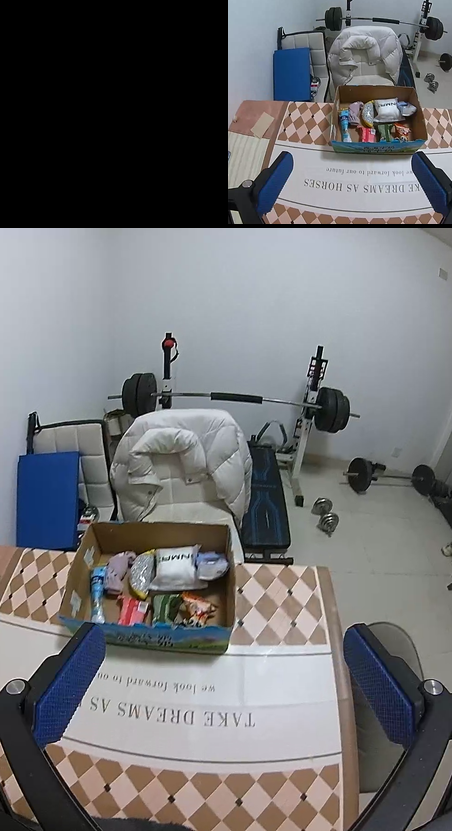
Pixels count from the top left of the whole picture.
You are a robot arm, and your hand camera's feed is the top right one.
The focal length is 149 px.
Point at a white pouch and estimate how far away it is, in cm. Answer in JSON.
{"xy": [385, 108], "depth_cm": 57.3}
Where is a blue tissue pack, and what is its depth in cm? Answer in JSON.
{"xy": [407, 109], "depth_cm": 54.3}
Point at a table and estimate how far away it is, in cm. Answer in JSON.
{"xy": [307, 119], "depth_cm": 62.8}
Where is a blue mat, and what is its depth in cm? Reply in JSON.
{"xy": [291, 73], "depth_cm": 101.0}
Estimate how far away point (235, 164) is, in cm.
48.0
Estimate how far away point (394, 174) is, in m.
0.479
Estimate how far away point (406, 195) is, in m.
0.427
